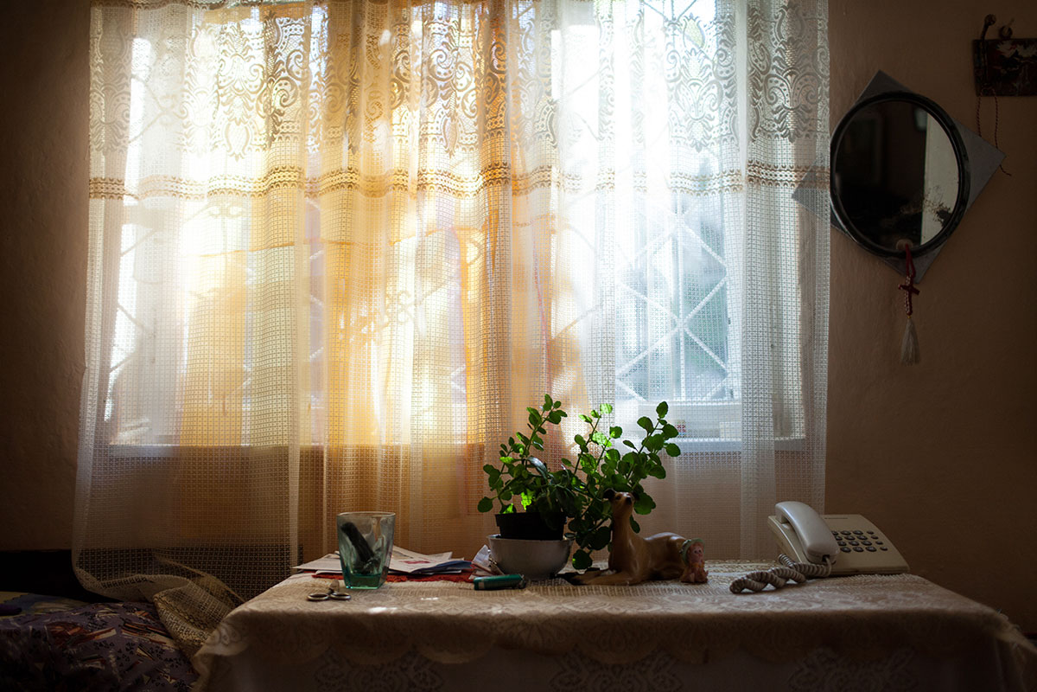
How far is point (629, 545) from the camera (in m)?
1.379
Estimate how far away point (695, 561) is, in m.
1.357
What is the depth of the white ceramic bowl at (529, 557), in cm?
138.2
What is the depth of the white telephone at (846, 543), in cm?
146.2
